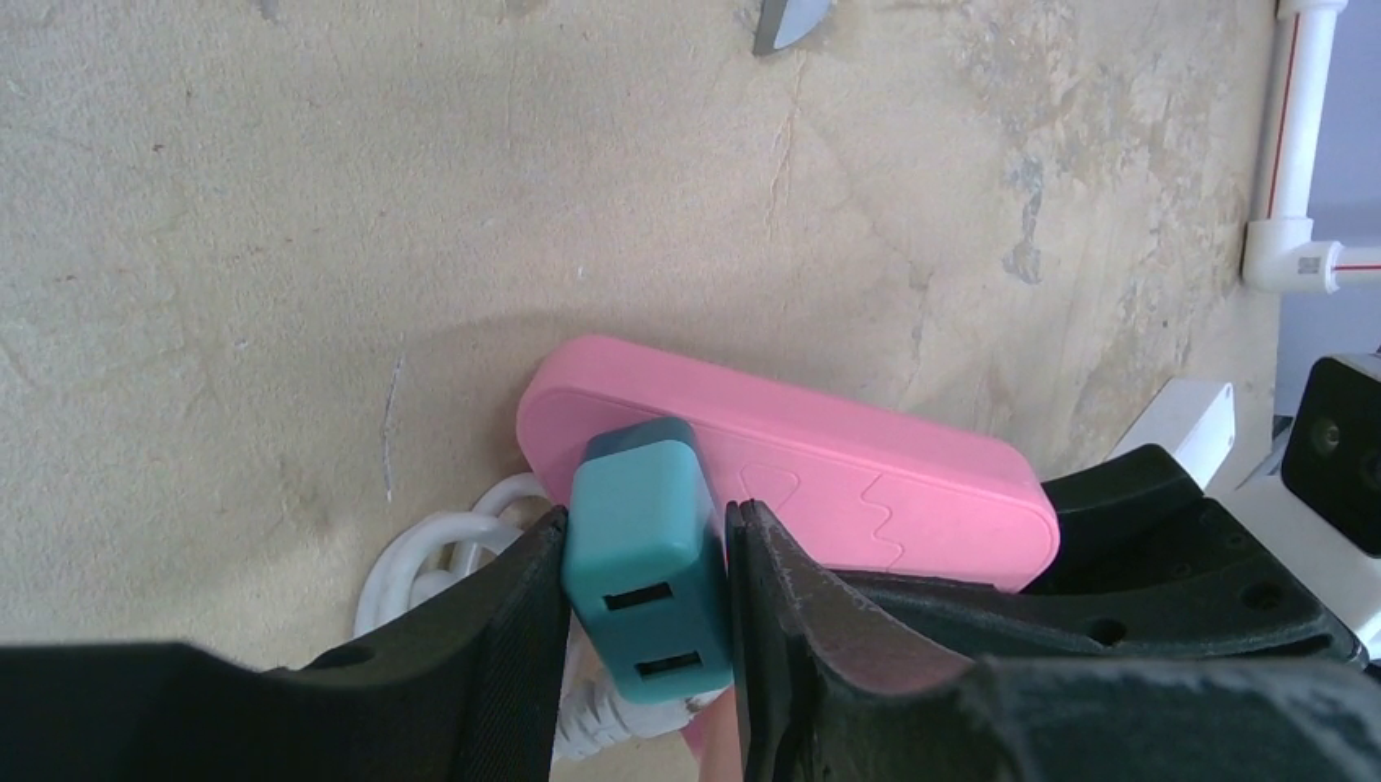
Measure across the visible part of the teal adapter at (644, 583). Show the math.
Physical span ≈ 5.7 cm
Opposite edges: (632, 427), (654, 702)
Span in the image = √((654 - 632)² + (702 - 427)²) = 276 px
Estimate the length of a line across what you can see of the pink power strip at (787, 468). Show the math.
Physical span ≈ 13.1 cm
Opposite edges: (519, 404), (1058, 533)
Span in the image = √((1058 - 519)² + (533 - 404)²) = 554 px
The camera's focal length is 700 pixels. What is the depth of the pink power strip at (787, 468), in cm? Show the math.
Depth = focal length · physical span / span in the image = 700 · 13.1 / 554 = 16.6 cm
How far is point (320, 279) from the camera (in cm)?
15.8
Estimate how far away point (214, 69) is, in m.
0.14
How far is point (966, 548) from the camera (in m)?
0.17
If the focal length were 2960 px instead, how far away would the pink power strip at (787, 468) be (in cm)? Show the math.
Depth = focal length · physical span / span in the image = 2960 · 13.1 / 554 = 70.0 cm
